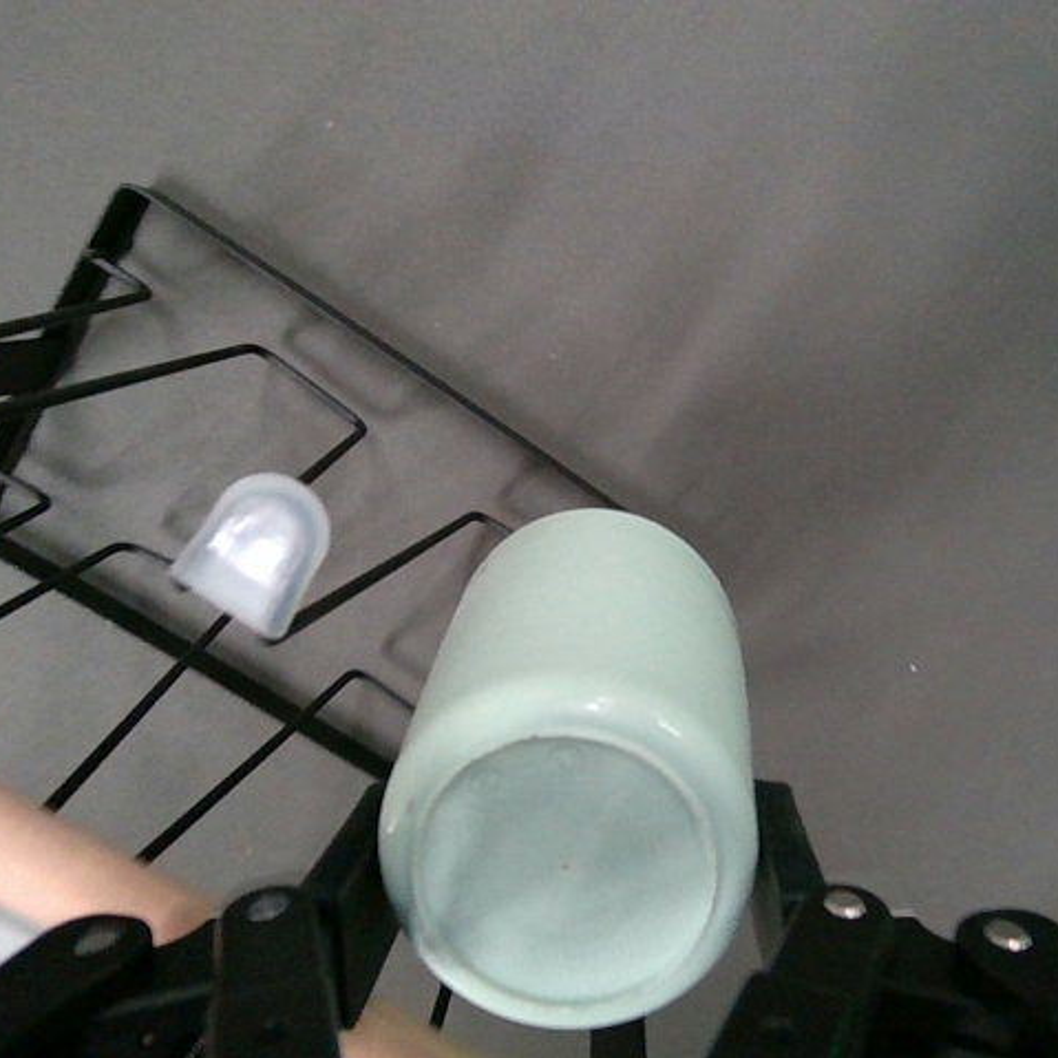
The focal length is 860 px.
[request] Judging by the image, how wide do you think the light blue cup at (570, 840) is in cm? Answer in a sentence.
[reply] From the image, the width of the light blue cup at (570, 840) is estimated at 5.3 cm.
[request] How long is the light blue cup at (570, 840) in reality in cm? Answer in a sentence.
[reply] Based on the photo, the length of the light blue cup at (570, 840) is estimated at 9.2 cm.
